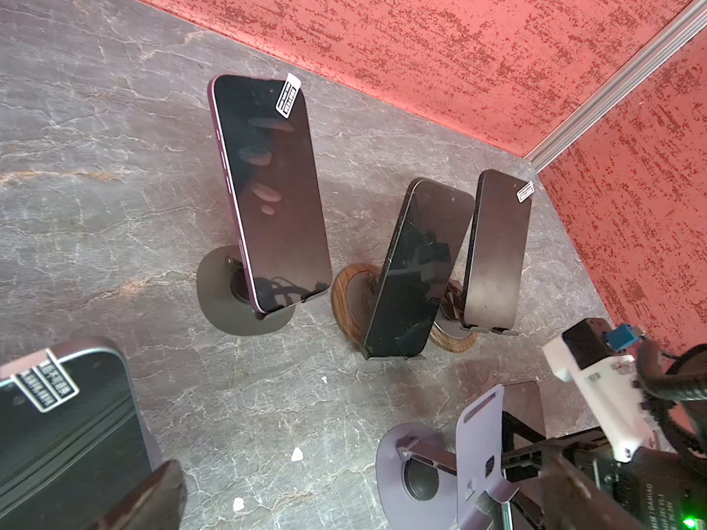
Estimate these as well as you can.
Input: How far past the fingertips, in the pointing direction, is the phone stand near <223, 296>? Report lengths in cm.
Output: 19.6
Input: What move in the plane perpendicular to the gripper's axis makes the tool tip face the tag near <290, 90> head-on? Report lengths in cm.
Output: left: 4.7 / up: 8.2
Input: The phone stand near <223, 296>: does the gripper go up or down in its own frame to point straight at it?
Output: down
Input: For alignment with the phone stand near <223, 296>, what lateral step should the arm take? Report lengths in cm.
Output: left: 11.1
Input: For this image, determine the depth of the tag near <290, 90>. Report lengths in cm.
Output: 25.2
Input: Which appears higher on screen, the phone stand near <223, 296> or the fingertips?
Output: the phone stand near <223, 296>
